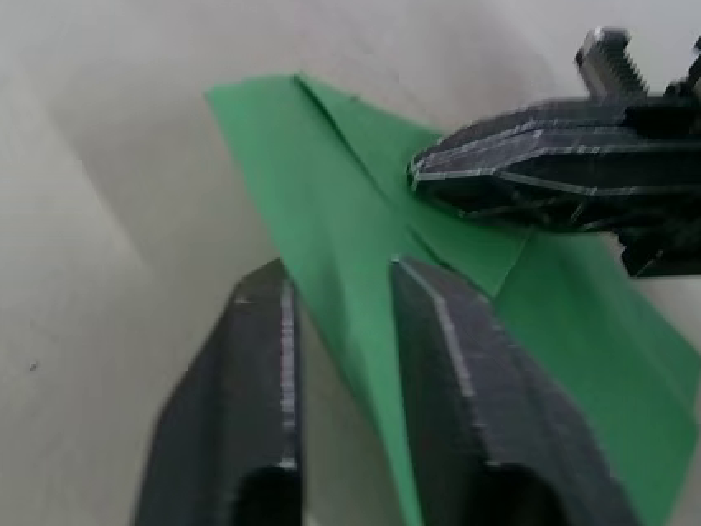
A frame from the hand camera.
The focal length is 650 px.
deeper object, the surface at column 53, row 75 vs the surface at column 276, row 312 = surface at column 53, row 75
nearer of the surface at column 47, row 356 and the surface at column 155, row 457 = surface at column 155, row 457
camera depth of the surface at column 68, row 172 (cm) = 11.7
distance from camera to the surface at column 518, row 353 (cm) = 7.3
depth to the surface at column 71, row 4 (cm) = 13.3
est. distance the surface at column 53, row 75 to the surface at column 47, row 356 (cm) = 5.8
